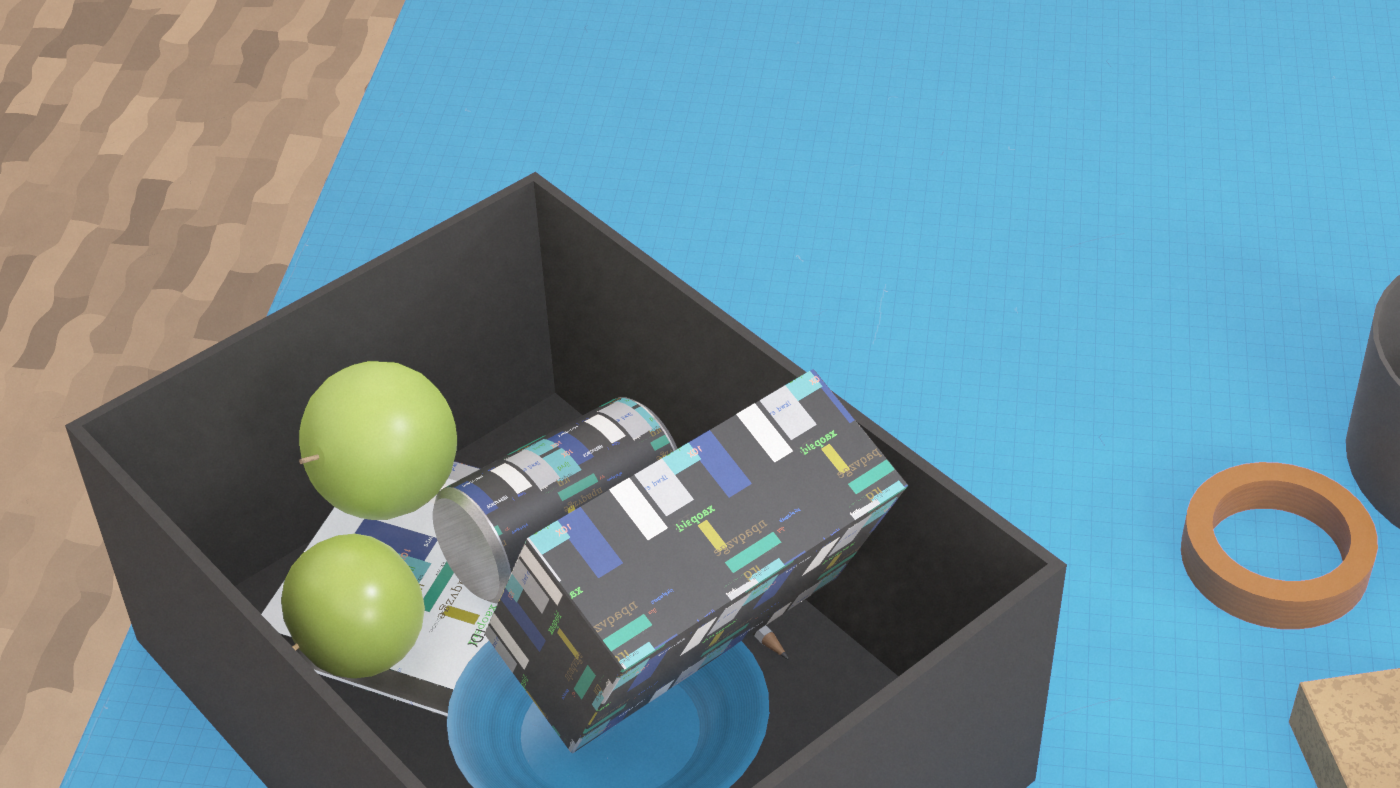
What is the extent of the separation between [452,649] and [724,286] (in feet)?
1.274

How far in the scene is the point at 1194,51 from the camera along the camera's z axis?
1.550m

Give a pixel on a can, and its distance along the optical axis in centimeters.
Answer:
(541, 489), 106.9 centimeters

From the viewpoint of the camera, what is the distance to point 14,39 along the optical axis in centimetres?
283.4

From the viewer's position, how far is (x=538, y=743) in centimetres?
101.5

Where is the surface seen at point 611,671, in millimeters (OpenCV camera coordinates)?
(-38, 120, 911)

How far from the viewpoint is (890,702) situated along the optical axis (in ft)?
3.029

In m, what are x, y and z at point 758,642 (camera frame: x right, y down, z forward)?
(0.032, 0.137, 1.159)

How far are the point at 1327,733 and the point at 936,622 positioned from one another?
204mm

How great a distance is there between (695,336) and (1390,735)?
41.2cm

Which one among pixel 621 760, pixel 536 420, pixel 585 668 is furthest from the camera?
pixel 536 420

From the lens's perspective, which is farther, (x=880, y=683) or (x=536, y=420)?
(x=536, y=420)

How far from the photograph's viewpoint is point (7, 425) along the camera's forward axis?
2.303m

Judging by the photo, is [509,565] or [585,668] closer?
[585,668]

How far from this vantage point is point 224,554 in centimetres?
117.8

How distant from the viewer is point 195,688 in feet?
3.671

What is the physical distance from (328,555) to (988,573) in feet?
1.059

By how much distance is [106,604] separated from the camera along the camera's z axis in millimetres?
2115
